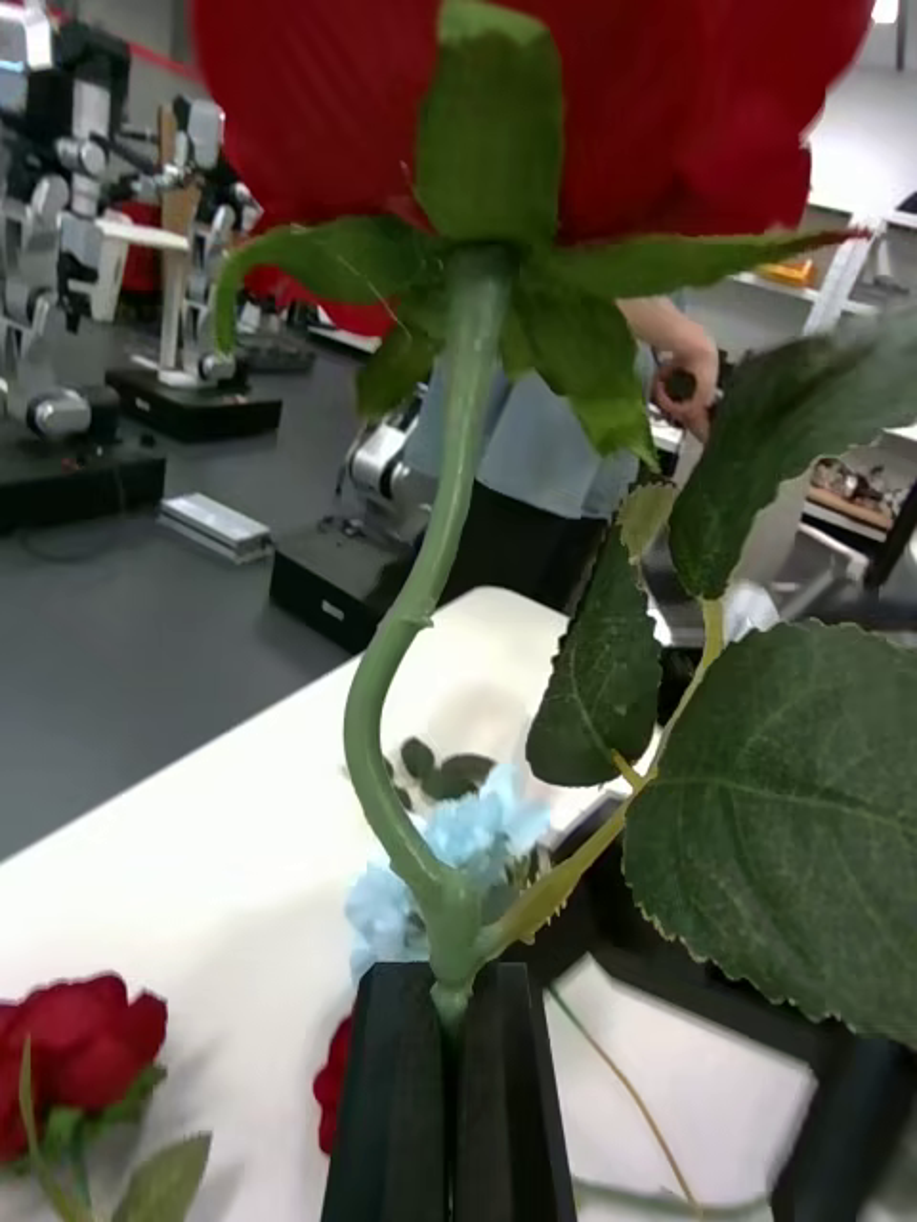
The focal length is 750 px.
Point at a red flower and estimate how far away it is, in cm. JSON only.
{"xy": [85, 1045], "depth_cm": 33.7}
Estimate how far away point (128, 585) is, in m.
2.30
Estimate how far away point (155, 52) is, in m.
5.05
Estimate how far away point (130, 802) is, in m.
0.56
